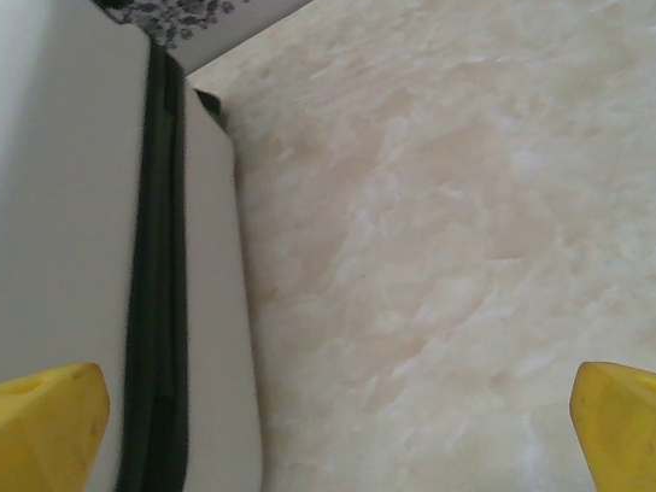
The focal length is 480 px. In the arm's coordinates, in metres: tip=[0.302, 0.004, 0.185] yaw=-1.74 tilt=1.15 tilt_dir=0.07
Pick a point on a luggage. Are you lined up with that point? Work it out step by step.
Luggage: pixel (97, 239)
Where the gripper would land if lowered vertically: (515, 482)
Gap right in the image ≈ -0.137 m
Gap up in the image ≈ 0.091 m
Image right, in the arm's axes = (cos(yaw), sin(yaw)) = (cos(-1.74), sin(-1.74)) = (-0.168, -0.986)
Image up, in the arm's axes = (-sin(yaw), cos(yaw)) = (0.986, -0.168)
Move = gap right × image right + gap up × image up = -0.137 × (-0.168, -0.986) + 0.091 × (0.986, -0.168) = (0.113, 0.120) m
Target = tip + move = (0.302, 0.004) + (0.113, 0.120) = (0.415, 0.124) m
Distance to move = √(0.113² + 0.120²) = 0.165 m
Lined up (within 0.02 m)? 0.165 ≥ 0.02, so no
